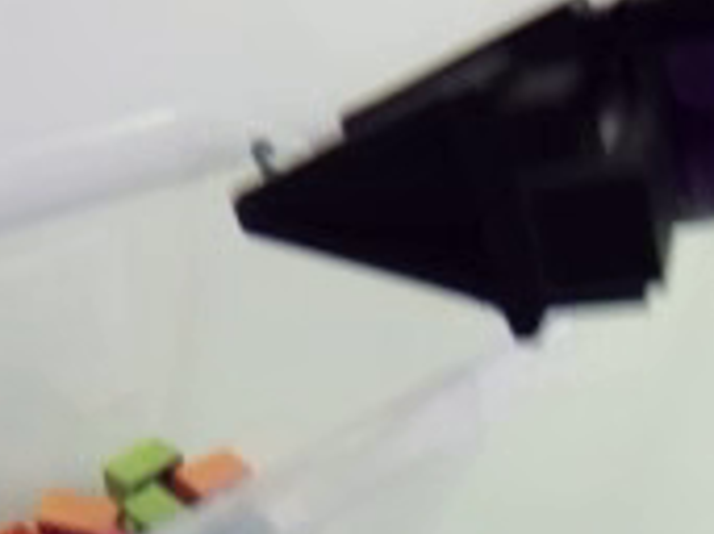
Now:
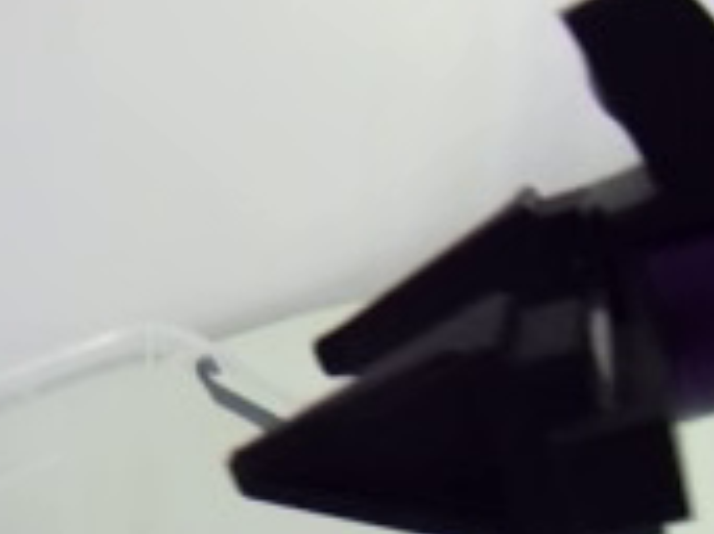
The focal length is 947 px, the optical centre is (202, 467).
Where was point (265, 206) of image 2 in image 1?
[323, 24]
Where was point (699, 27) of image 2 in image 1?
moved
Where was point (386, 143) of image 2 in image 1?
out of view
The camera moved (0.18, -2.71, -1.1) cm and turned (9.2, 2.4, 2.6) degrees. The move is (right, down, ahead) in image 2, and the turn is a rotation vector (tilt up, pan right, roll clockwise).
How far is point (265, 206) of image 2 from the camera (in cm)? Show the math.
Match in image 1: (323, 24)
Lens distortion: too large to triangulate
Depth by eye ≈ 76.4 cm
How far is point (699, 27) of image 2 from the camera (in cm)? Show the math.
Match in image 1: it moved, so can't triangulate
Depth by eye ≈ 15.6 cm
